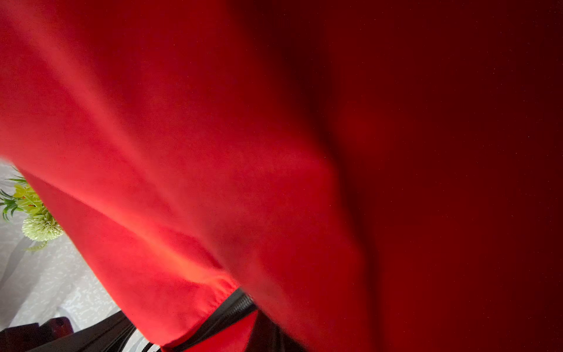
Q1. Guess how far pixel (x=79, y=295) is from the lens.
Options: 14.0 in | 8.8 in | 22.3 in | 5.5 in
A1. 22.3 in

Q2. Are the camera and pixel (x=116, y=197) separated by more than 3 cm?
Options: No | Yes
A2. Yes

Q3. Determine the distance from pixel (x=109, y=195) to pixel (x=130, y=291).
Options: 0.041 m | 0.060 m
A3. 0.060 m

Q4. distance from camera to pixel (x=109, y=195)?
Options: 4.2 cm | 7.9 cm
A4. 7.9 cm

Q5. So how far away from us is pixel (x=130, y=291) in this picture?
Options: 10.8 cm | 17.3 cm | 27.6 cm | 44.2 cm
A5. 10.8 cm

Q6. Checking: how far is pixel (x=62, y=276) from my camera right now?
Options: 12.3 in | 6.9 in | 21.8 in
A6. 21.8 in

